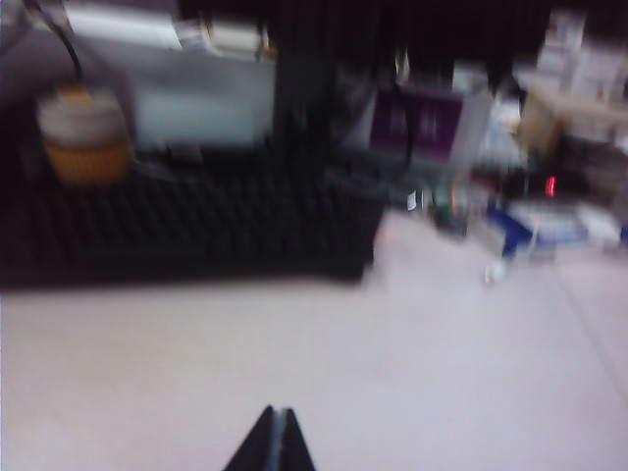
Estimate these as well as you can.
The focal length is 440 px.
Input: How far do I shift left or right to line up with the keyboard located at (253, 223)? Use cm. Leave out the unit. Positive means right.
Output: -6.4
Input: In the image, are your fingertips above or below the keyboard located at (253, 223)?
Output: below
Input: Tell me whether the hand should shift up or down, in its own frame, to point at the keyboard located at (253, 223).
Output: down
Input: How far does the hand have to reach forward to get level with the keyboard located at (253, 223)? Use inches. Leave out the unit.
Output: 13.2
